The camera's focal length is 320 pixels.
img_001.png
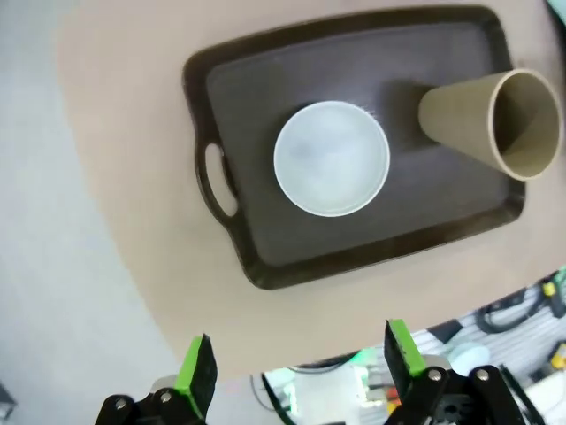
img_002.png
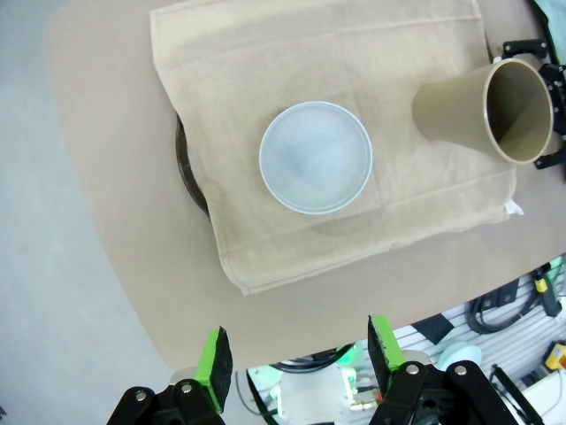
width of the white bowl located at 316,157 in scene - 12.2 cm.
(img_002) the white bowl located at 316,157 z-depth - 34.2 cm.
